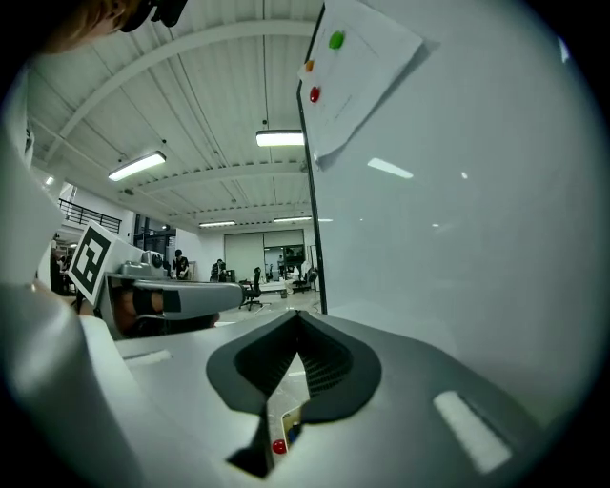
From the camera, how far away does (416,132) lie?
6.2 cm

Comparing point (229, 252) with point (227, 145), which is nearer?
point (227, 145)

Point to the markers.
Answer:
(278, 445)

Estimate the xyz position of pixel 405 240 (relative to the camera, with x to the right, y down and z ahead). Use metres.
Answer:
(0.069, -0.001, 0.085)

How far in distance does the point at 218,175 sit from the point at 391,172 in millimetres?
2787

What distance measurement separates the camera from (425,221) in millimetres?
70

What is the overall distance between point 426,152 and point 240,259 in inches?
174.67

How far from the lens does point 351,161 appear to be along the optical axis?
0.444 feet

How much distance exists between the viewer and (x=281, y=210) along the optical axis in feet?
12.431

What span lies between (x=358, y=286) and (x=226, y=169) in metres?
2.796

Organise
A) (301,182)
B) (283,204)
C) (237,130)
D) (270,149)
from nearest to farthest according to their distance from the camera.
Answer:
(237,130), (270,149), (301,182), (283,204)

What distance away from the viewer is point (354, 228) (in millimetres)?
145

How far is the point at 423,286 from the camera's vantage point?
0.072 metres

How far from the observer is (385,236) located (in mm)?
103

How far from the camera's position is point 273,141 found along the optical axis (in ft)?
4.639

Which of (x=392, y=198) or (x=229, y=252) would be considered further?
(x=229, y=252)

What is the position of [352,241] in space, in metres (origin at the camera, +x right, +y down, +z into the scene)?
(0.053, 0.000, 0.151)

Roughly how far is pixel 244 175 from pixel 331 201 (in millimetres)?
2533
